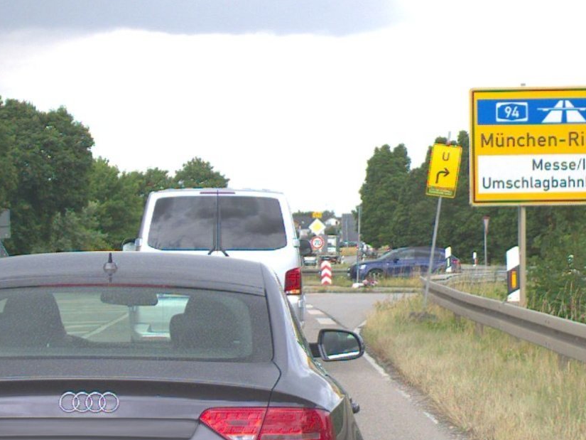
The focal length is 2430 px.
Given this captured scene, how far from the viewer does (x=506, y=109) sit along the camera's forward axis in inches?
1225

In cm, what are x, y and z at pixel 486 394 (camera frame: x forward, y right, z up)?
(1953, 155, -139)

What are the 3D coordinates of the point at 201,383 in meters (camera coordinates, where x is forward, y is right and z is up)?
(7.64, -0.29, -0.51)

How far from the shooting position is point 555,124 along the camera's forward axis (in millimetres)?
31074

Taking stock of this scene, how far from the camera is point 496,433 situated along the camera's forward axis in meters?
17.1

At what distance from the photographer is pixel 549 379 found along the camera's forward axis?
19320 mm

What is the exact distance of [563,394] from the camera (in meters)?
18.0

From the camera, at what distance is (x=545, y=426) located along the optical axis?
645 inches

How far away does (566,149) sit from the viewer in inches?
1223

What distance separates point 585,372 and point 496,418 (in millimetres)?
1560

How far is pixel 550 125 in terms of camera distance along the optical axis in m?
31.1

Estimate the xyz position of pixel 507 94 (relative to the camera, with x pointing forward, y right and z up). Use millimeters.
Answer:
(31116, 2735, 1592)

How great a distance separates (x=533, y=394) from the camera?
61.5 feet
